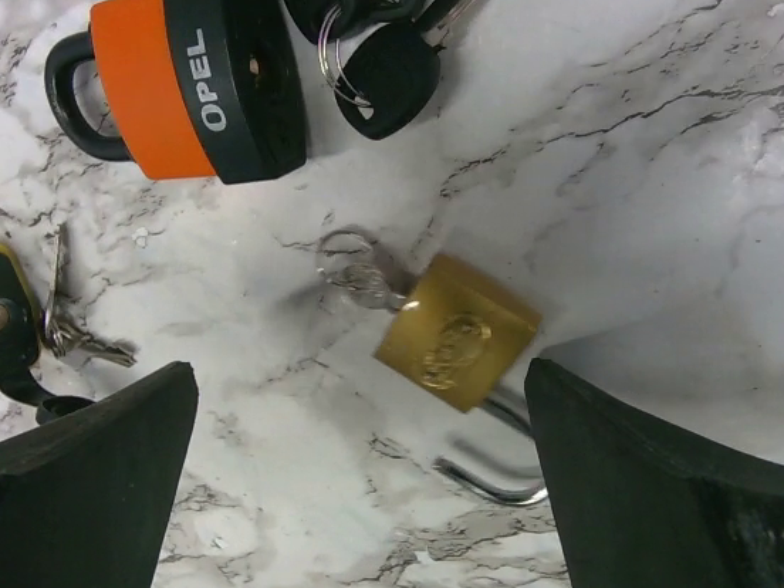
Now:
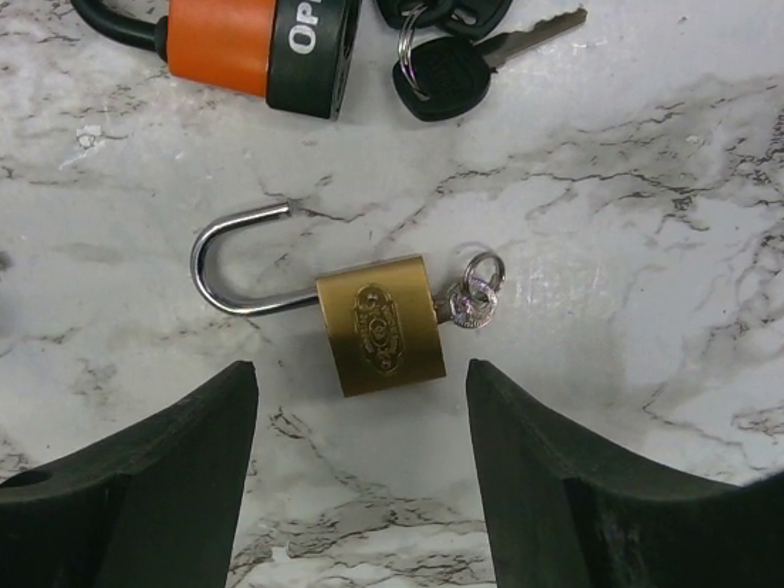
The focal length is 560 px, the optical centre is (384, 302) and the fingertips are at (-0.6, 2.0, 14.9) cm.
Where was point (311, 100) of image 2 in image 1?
[251, 167]
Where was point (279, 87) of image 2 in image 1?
[221, 165]
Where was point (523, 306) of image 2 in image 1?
[588, 295]
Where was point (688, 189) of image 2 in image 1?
out of view
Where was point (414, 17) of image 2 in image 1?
[327, 30]
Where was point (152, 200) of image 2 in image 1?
[204, 276]
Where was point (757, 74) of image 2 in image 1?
out of view
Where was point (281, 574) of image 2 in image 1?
[432, 573]
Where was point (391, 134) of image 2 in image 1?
[371, 151]
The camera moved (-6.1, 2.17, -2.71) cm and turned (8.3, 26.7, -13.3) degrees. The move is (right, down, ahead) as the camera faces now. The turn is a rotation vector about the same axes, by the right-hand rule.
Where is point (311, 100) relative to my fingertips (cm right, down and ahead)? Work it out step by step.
Match in image 1: (251, 167)
Lens distortion: small
With the camera's turn undone = (251, 167) rotated by (-8.3, -26.7, 13.3) degrees = (-36, 162)
Shift in x = -36 - 311 = -347 px
Pixels from centre = -36 - 384 = -420 px
Depth = (focal length · move right - pixels from centre · move ahead) / shift = (560 · (-6.1) - (-420) · (-2.71)) / (-347) = (-3416 - 1138.2) / (-347) = -4554.2 / (-347) = 13.1 cm
Right of the camera = (x - centre x) · depth / focal length = (311 - 384) · 13.1 / 560 = -1.7 cm
Down from the camera = (y - centre y) · depth / focal length = (100 - 302) · 13.1 / 560 = -4.7 cm
From the fingertips = (right, down, depth) - fingertips = (-1.7, -4.7, 13.1) - (-0.6, 2.0, 14.9) = (-1.1, -6.7, -1.8) cm
Between the fingers? no
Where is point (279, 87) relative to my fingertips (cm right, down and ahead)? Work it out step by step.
Match in image 1: (221, 165)
Lens distortion: small
With the camera's turn undone = (221, 165) rotated by (-8.3, -26.7, 13.3) degrees = (-79, 146)
Shift in x = -79 - 279 = -358 px
Pixels from centre = -79 - 384 = -463 px
Depth = (focal length · move right - pixels from centre · move ahead) / shift = (560 · (-6.1) - (-463) · (-2.71)) / (-358) = (-3416 - 1254.73) / (-358) = -4670.73 / (-358) = 13.0 cm
Right of the camera = (x - centre x) · depth / focal length = (279 - 384) · 13.0 / 560 = -2.4 cm
Down from the camera = (y - centre y) · depth / focal length = (87 - 302) · 13.0 / 560 = -5.0 cm
From the fingertips = (right, down, depth) - fingertips = (-2.4, -5.0, 13.0) - (-0.6, 2.0, 14.9) = (-1.8, -7.0, -1.9) cm
Between the fingers? no
